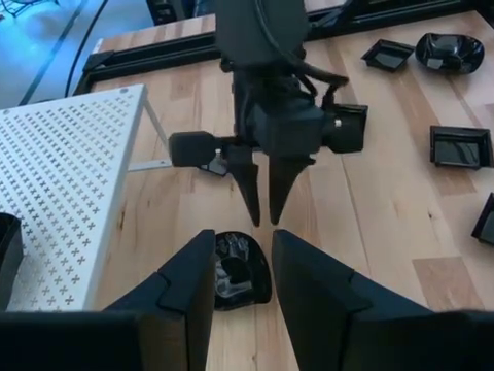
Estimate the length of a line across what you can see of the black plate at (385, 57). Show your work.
Physical size ≈ 5.8 cm
Edges: (369, 51), (406, 60)
Size in the image = √((406 - 369)² + (60 - 51)²) = 38 px
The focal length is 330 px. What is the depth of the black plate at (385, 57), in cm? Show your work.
Depth = focal length · physical size / size in the image = 330 · 5.8 / 38 = 50.4 cm
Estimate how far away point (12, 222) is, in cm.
25.8
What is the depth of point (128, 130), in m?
0.356
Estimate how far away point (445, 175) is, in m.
0.392
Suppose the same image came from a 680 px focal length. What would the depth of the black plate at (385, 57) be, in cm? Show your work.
Depth = focal length · physical size / size in the image = 680 · 5.8 / 38 = 103.8 cm
